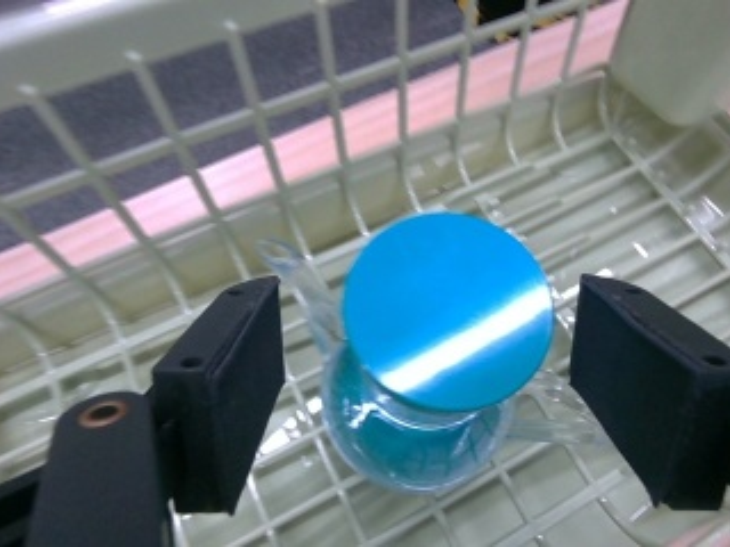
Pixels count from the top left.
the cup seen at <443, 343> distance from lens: 0.095 m.
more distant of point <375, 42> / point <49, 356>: Point <375, 42>.
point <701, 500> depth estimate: 0.070 m.
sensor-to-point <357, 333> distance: 0.097 m.
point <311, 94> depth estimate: 0.184 m.
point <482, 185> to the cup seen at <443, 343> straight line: 0.173 m.
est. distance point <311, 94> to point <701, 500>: 0.166 m.
